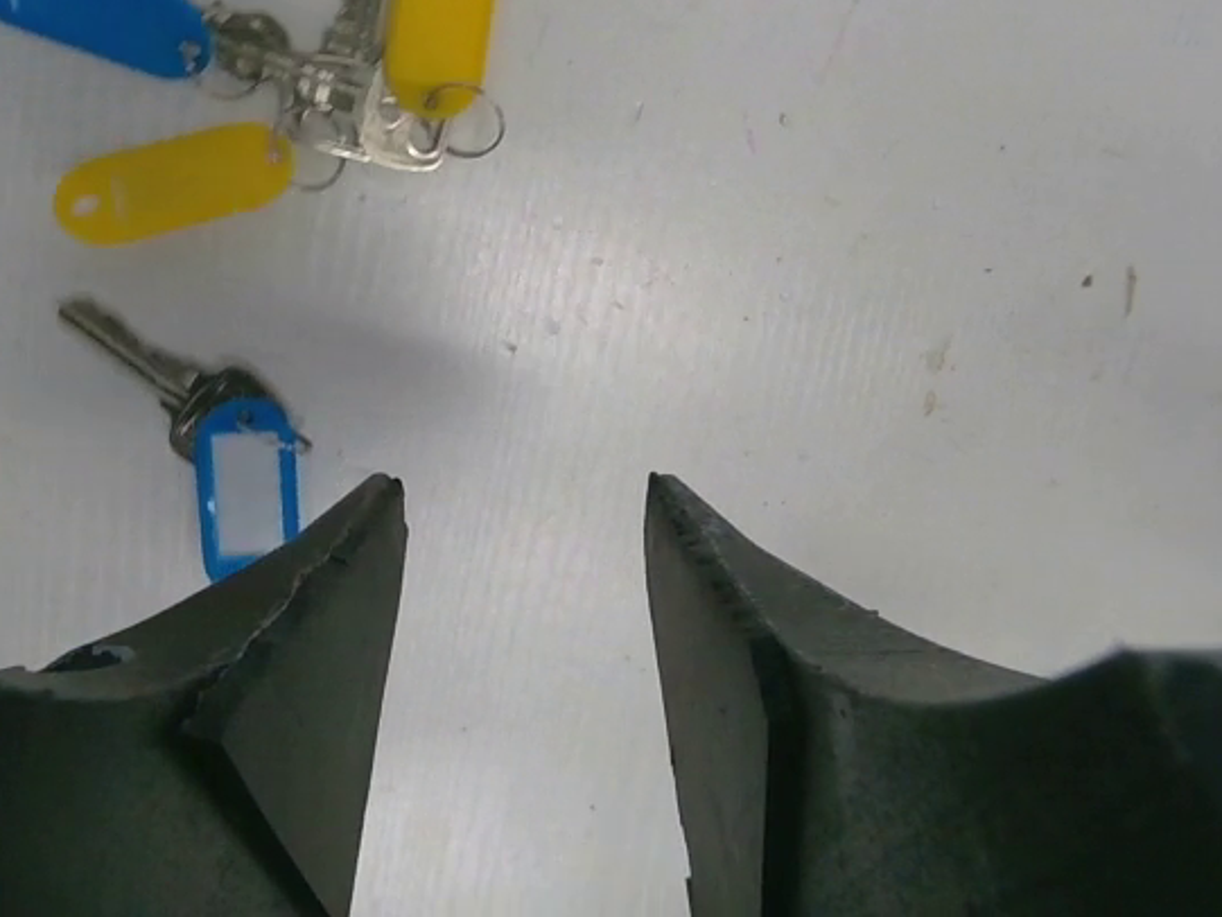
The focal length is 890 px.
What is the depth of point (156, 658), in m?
0.072
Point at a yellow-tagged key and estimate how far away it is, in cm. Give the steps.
Location: (143, 193)
Edges: (56, 215), (289, 153)
Size in the image = √((289 - 56)² + (215 - 153)²) = 241 px
True size ≈ 4.8 cm
Depth = focal length × true size / size in the image = 890 × 4.8 / 241 = 17.7 cm
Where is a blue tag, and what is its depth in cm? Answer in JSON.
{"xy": [98, 7], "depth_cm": 16.8}
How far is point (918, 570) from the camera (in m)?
0.260
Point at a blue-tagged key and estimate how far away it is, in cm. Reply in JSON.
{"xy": [233, 432], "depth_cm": 19.9}
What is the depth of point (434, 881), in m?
0.239
